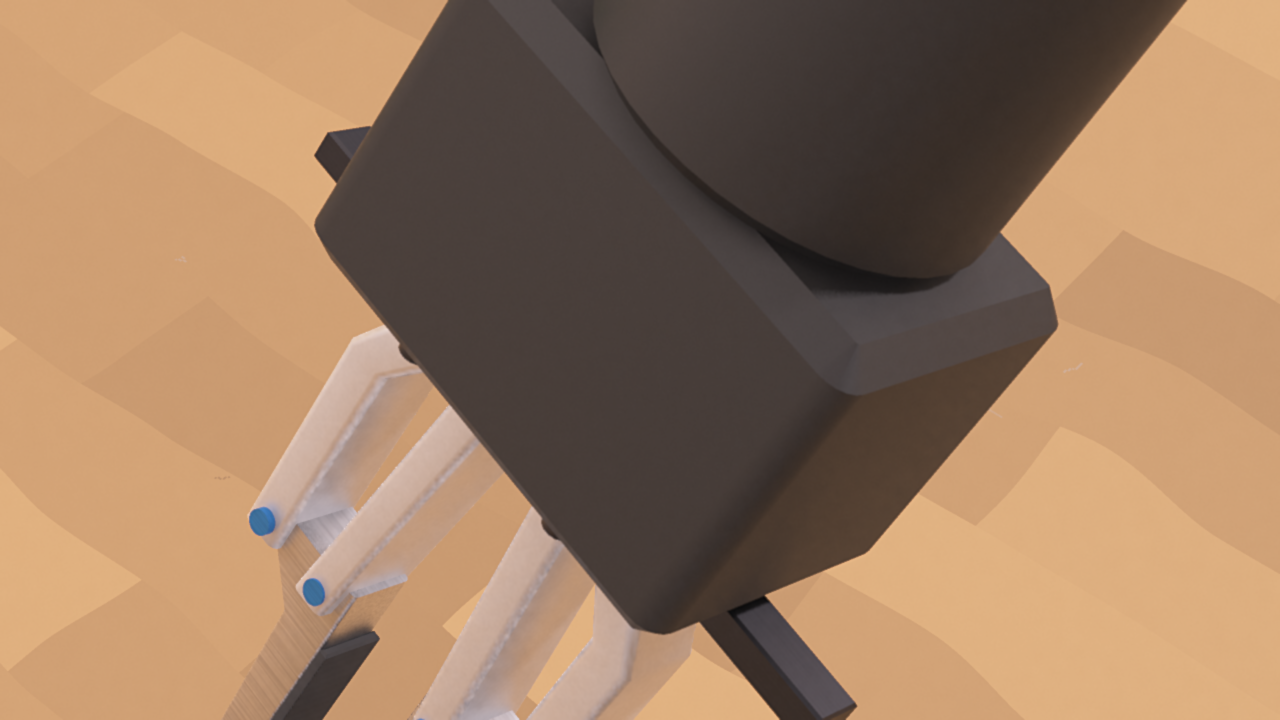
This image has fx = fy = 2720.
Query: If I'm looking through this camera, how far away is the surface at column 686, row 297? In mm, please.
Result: 348 mm
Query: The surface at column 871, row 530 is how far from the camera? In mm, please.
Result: 394 mm
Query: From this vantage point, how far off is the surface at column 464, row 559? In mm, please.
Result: 819 mm
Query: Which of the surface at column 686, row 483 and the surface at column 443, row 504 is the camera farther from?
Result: The surface at column 443, row 504
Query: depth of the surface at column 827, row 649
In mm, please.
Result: 799 mm
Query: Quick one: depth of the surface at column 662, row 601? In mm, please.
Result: 360 mm
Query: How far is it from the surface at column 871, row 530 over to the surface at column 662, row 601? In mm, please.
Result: 46 mm
